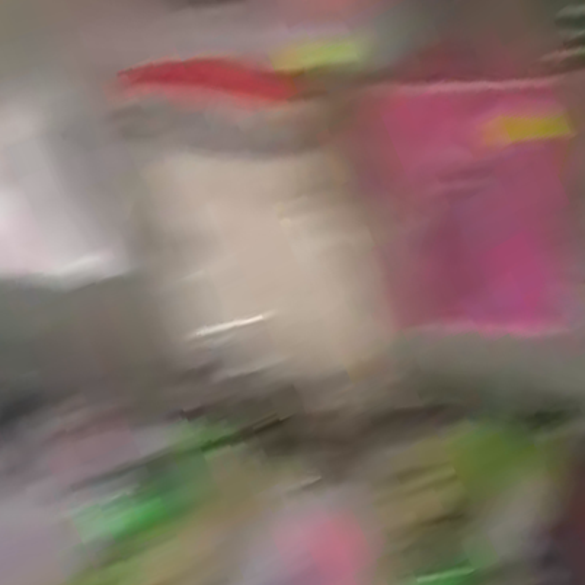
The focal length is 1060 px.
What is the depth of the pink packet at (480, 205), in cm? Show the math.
Endpoints: (466, 79), (466, 331)
Actual size: about 14.1 cm
Size in the image = 331 - 79 = 252 px
Distance from the camera = focal length * actual size / size in the image = 1060 * 14.1 / 252 = 59.3 cm
